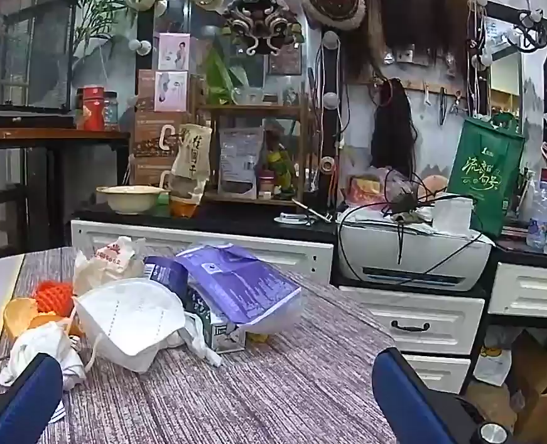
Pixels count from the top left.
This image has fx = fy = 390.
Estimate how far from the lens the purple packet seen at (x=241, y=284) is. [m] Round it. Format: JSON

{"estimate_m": 0.45}

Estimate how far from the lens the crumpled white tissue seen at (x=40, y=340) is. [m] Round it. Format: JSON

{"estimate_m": 0.29}

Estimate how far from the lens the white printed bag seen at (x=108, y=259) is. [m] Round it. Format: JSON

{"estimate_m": 0.41}

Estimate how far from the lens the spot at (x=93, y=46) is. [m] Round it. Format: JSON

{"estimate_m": 1.41}

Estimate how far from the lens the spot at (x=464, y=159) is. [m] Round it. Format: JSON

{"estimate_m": 1.05}

